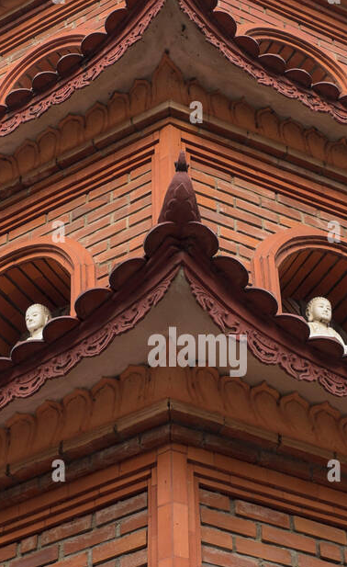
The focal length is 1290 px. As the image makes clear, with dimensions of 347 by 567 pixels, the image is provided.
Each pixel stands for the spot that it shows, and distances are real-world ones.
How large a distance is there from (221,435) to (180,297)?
116 cm

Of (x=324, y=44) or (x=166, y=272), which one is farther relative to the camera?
(x=324, y=44)

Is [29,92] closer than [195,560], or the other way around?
[195,560]

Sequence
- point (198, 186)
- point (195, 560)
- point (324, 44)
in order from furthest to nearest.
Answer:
1. point (324, 44)
2. point (198, 186)
3. point (195, 560)

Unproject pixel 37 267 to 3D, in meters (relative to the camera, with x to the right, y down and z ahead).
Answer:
(-1.27, -0.14, 12.11)

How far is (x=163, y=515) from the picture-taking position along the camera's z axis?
806 centimetres

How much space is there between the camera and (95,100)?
1203cm

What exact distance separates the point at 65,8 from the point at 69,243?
4497 millimetres

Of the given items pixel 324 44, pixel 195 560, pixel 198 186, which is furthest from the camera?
pixel 324 44

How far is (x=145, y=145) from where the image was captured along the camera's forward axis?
11.7m

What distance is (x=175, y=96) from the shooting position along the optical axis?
11.8 meters

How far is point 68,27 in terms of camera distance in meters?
14.8

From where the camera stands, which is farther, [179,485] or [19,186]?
[19,186]

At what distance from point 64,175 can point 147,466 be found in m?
4.42

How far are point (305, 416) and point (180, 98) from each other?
4110 mm

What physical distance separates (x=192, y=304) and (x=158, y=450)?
108 centimetres

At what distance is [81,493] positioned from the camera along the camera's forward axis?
868cm

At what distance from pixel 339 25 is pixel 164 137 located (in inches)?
185

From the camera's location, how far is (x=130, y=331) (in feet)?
27.0

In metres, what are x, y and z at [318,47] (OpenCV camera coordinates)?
(1.64, -2.66, 14.84)

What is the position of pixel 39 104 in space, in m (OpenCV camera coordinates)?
(-1.24, -1.66, 12.19)

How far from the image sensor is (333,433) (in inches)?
349

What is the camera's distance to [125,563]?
808 cm
